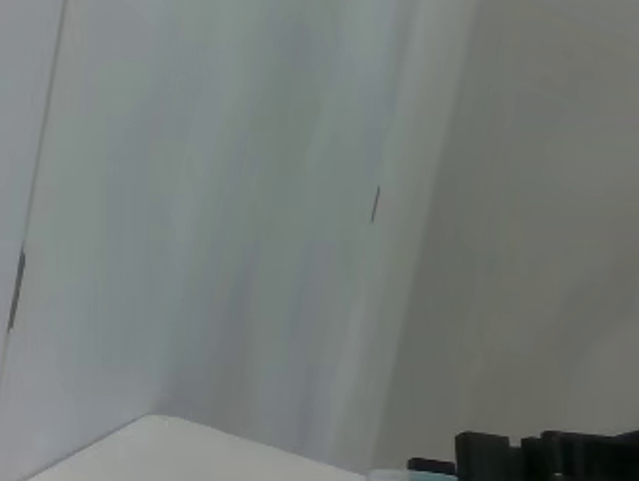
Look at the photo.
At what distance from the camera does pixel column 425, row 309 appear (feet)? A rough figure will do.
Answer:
Its depth is about 5 feet.
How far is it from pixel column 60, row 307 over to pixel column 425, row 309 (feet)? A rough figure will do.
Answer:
It comes to 3 feet.
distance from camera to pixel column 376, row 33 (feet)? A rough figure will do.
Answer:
Roughly 4 feet.
